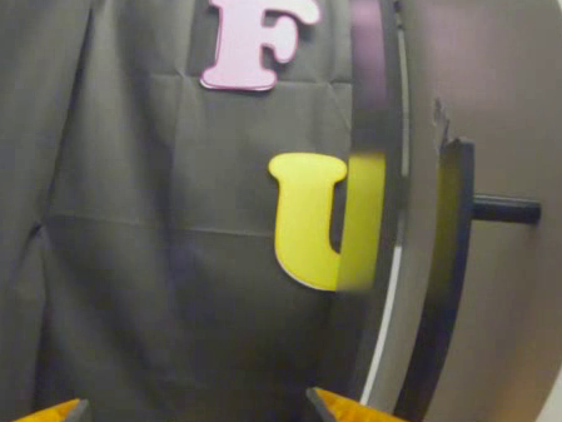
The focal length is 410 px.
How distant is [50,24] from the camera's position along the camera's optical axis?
82.0cm

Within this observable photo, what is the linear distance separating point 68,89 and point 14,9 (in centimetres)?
30.6

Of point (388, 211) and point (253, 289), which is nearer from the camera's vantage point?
point (388, 211)

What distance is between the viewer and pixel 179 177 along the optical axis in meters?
0.97

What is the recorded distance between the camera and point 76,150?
3.089ft

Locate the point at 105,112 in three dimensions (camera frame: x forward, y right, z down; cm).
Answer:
(96.3, -45.8, -30.4)

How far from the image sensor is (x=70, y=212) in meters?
0.92

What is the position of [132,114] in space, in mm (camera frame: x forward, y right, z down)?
(979, -387, -293)

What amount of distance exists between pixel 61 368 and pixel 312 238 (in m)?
0.78

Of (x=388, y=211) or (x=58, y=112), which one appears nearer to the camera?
(x=388, y=211)

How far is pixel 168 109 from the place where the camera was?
0.99 metres

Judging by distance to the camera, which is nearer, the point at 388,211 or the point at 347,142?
the point at 388,211

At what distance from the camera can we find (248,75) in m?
1.03

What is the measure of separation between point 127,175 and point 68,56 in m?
0.43

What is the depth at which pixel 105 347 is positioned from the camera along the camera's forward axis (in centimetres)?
91.3

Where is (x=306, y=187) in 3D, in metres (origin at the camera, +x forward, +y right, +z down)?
(0.960, 0.062, -0.064)

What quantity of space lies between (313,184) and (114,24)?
0.79 m

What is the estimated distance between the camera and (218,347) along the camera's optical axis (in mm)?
933

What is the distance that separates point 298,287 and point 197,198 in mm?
348

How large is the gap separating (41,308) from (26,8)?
0.90m

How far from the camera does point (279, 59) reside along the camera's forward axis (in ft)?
3.39
